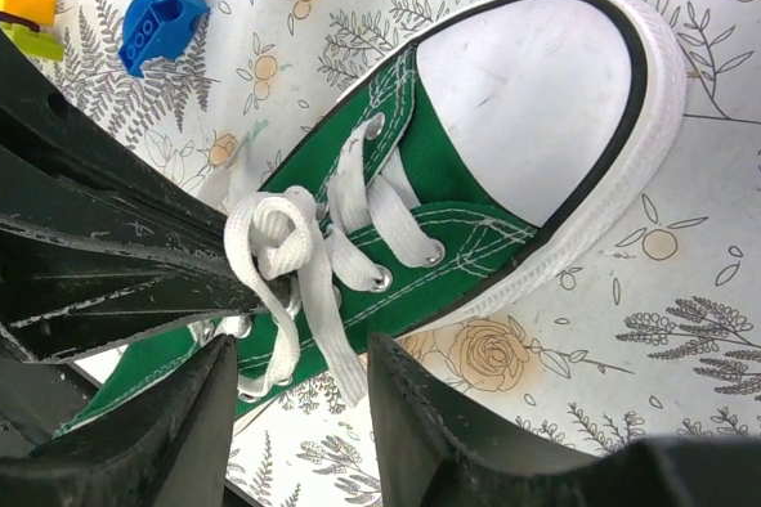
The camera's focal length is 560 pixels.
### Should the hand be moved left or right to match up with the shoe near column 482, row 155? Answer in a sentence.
I'm going with right.

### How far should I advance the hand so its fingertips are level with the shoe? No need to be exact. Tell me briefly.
Looks like 4cm.

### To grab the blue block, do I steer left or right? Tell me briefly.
Hmm, left.

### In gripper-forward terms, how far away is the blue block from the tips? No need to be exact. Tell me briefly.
Approx. 19cm.

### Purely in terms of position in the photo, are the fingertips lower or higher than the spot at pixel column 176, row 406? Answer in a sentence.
The fingertips are higher in the photo.

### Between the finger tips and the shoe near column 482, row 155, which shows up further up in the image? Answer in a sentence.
In the image, the shoe near column 482, row 155 appears further up.

